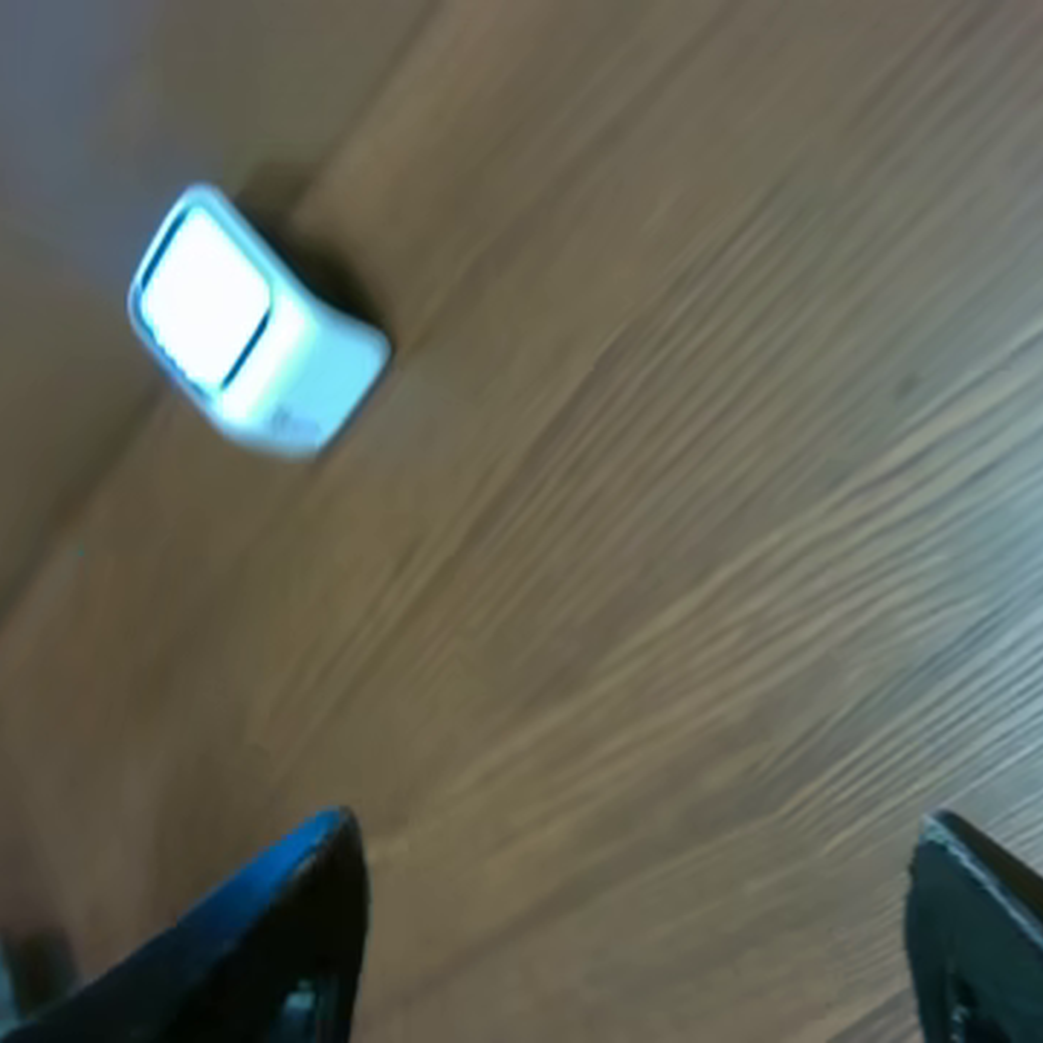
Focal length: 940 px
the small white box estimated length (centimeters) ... 13.9
